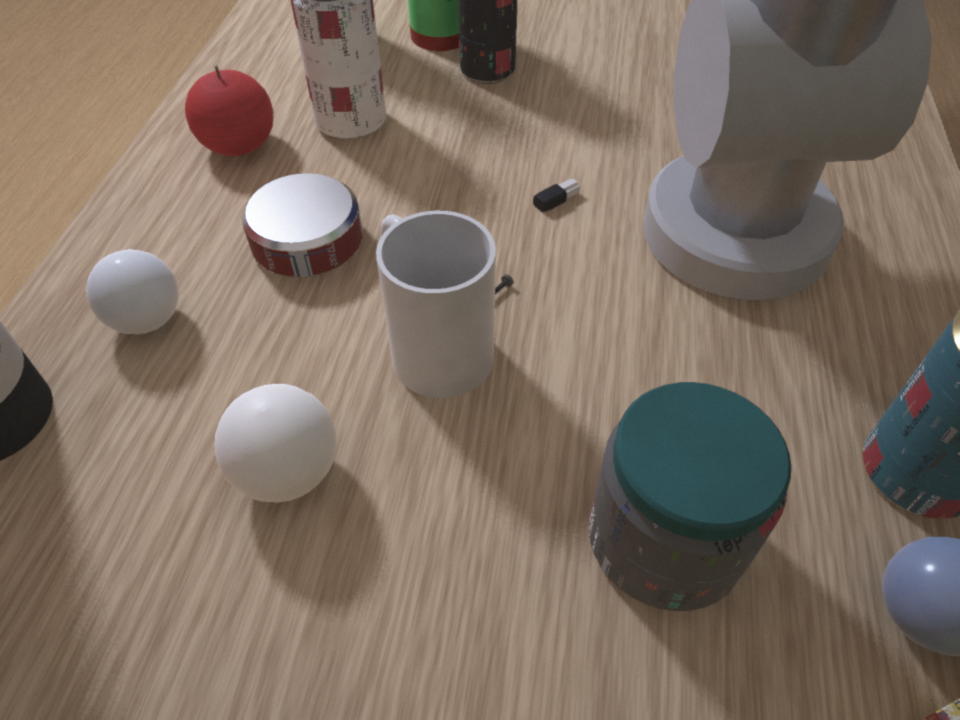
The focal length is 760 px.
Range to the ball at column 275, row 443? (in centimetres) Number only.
39.9
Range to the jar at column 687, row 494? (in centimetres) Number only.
34.0
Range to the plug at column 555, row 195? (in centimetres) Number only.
59.9
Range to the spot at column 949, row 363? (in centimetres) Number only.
37.0
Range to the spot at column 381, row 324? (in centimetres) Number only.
53.1
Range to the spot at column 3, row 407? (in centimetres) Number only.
44.4
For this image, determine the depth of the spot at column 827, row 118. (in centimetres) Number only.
44.4
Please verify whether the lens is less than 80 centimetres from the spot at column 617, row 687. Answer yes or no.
Yes.
